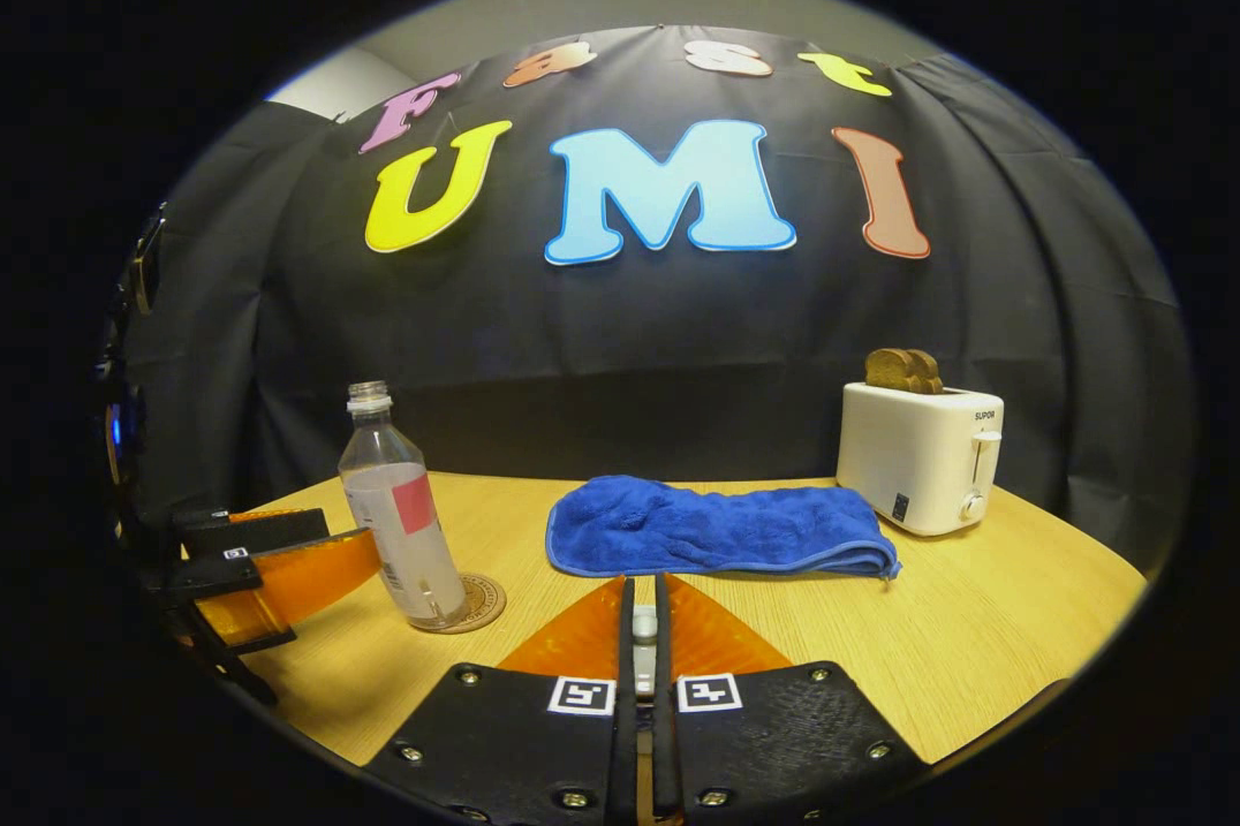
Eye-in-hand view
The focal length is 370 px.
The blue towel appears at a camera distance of 348 mm.
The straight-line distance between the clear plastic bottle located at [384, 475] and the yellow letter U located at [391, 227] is 652 mm.
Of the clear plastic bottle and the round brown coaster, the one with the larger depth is the round brown coaster.
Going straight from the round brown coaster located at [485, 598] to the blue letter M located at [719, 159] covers 716 mm.
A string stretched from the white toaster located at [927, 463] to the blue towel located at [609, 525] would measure 323 mm.
